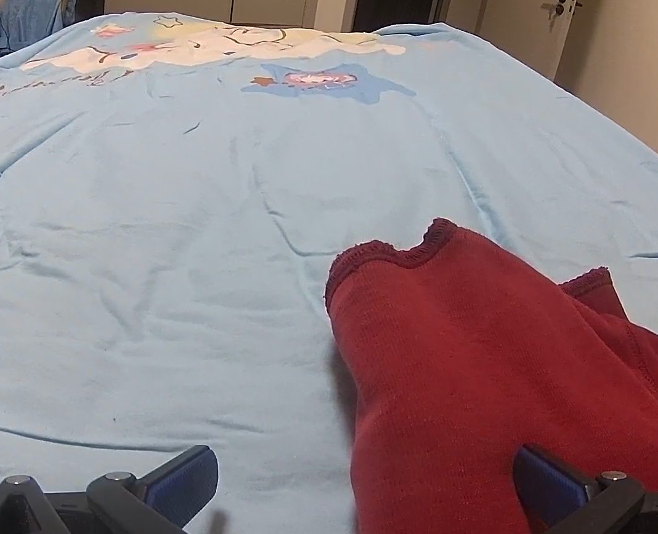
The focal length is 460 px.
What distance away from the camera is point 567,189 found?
0.451 meters

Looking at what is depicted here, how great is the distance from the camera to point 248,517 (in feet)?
0.498

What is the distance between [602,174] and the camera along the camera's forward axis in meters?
0.506

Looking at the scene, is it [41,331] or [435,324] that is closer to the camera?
[435,324]

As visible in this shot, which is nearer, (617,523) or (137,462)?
(617,523)

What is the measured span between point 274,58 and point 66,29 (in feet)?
2.766

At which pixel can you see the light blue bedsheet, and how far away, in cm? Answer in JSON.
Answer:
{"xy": [114, 284], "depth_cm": 25.6}

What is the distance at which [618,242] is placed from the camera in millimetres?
376

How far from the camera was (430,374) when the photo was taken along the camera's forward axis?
0.149m

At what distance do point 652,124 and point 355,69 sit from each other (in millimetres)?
1587

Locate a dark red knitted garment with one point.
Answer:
(484, 358)

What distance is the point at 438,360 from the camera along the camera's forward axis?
0.153 m

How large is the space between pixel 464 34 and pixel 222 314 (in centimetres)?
133.0

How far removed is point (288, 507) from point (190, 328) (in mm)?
112

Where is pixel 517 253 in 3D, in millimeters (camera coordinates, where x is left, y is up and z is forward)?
(-139, 13, 326)

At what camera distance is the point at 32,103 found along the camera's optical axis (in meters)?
0.603

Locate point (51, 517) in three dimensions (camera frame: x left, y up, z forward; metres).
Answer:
(0.055, -0.045, 0.067)

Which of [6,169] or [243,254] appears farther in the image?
[6,169]

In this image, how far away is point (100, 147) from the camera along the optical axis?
0.428 m
